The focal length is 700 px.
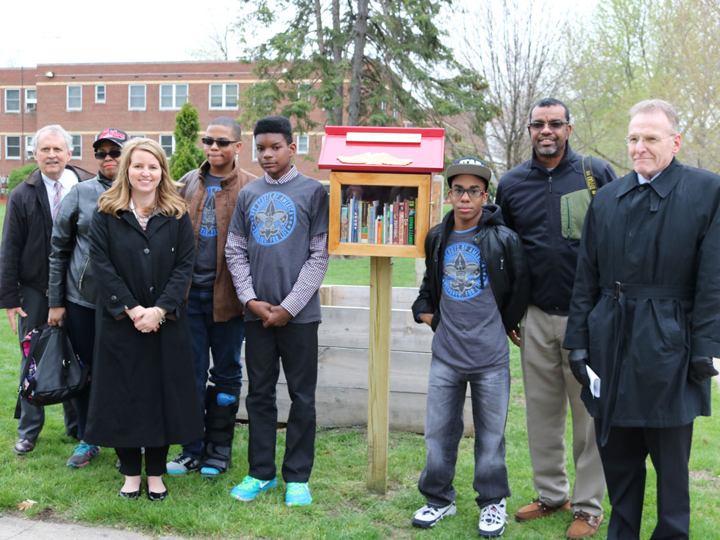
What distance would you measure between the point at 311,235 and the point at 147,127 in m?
40.9

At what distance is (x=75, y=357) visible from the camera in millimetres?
4429

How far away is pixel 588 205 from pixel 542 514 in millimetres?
1806

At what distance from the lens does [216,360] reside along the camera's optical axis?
469 centimetres

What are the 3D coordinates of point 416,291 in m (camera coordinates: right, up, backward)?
(0.55, -0.22, -6.88)

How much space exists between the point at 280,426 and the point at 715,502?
3119 mm

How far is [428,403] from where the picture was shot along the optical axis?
397 centimetres

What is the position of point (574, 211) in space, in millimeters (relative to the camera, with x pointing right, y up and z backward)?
(1172, 319, -3816)

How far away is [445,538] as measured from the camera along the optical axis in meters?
3.74

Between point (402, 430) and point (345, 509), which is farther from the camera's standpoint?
point (402, 430)

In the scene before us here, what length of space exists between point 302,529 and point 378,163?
2077 mm

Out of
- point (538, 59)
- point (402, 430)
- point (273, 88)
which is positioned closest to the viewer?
point (402, 430)

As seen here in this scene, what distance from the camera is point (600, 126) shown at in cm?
2122

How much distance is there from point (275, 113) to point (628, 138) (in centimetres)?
1704

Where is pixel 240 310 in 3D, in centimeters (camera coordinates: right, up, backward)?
(-77, -26, -450)

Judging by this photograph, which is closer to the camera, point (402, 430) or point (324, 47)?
point (402, 430)

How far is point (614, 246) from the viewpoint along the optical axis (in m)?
3.26

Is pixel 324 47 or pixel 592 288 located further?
pixel 324 47

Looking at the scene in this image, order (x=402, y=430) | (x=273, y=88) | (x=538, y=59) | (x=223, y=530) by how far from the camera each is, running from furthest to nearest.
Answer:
(x=273, y=88)
(x=538, y=59)
(x=402, y=430)
(x=223, y=530)

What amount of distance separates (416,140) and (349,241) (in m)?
0.72

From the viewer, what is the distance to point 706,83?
1890cm

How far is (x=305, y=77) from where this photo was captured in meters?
18.8

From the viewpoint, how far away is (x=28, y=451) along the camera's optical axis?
15.8 feet
